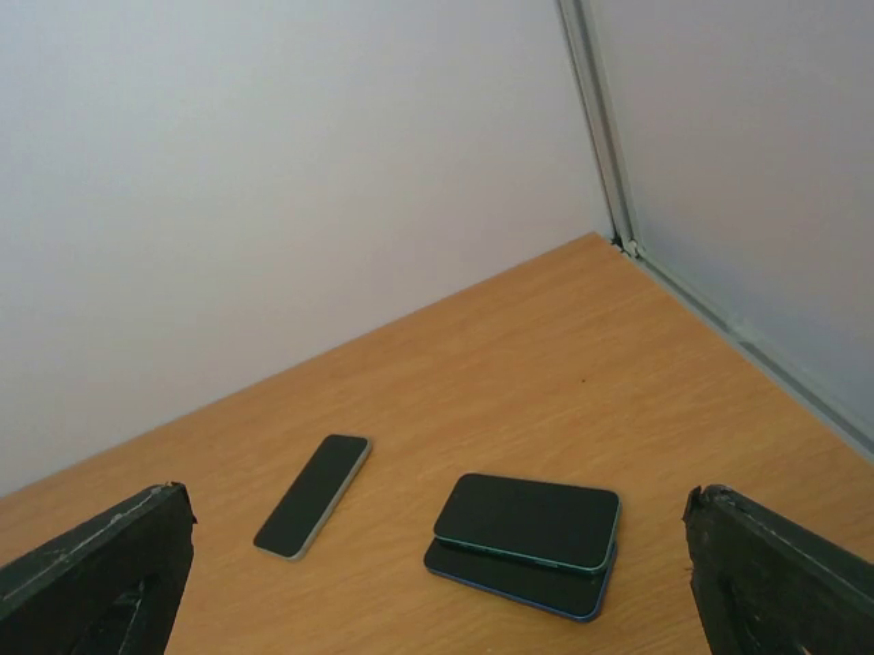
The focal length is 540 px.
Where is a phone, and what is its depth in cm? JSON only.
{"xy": [314, 494], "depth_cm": 55.8}
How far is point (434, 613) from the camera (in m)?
0.411
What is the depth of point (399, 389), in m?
0.659
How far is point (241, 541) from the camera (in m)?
0.555
